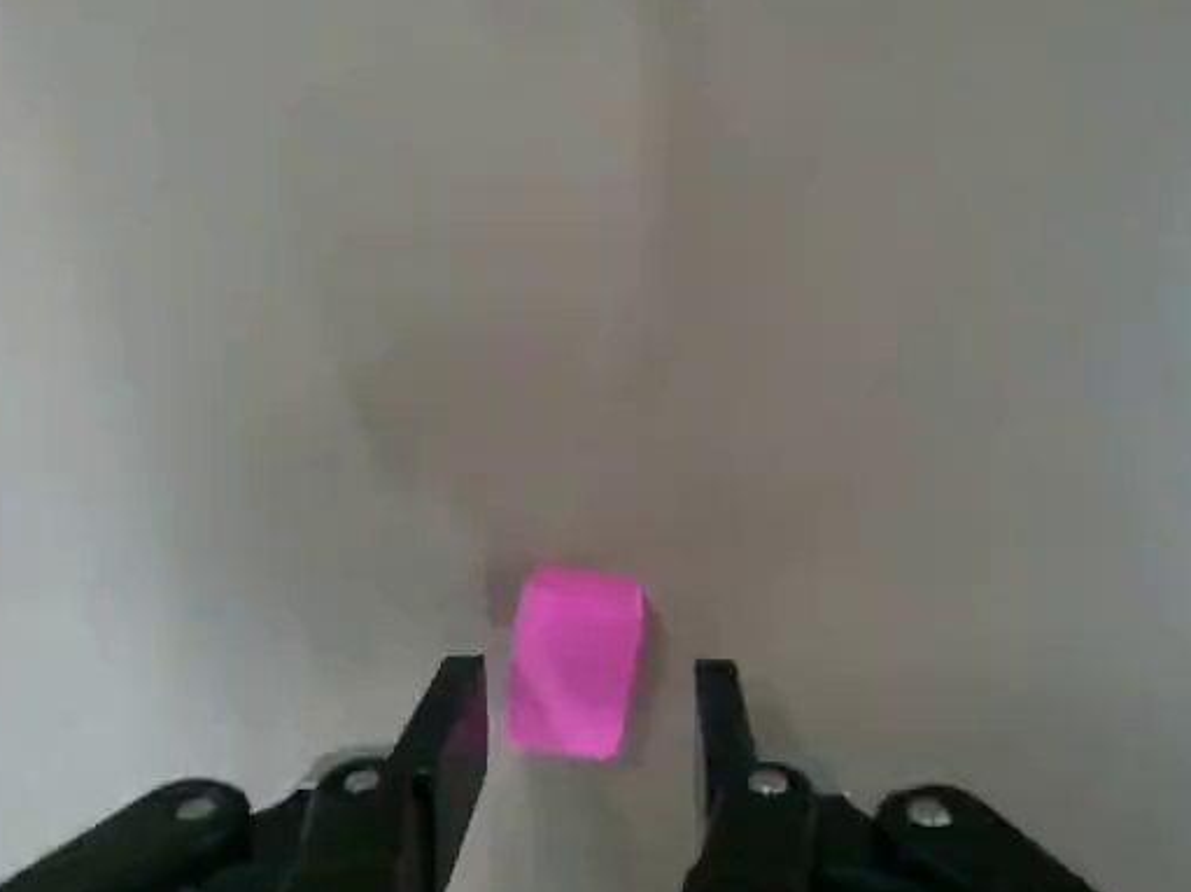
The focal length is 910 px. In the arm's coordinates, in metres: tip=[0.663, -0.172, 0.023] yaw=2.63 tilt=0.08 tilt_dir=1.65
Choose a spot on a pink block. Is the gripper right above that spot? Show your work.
Pink block: pixel (576, 632)
Going straight down, the gripper lands at: (594, 668)
Error right in the image ≈ -0.003 m
Error up in the image ≈ 0.007 m
Image right, in the arm's axes = (cos(yaw), sin(yaw)) = (cos(2.63), sin(2.63)) = (-0.872, 0.490)
Image up, in the arm's axes = (-sin(yaw), cos(yaw)) = (-0.490, -0.872)
Move = error right × image right + error up × image up = -0.003 × (-0.872, 0.490) + 0.007 × (-0.490, -0.872) = (-0.001, -0.008) m
Target = tip + move = (0.663, -0.172) + (-0.001, -0.008) = (0.662, -0.180) m
Length of the move = √((-0.001)² + (-0.008)²) = 0.008 m
Lined up (within 0.02 m)? 0.008 < 0.02, so yes
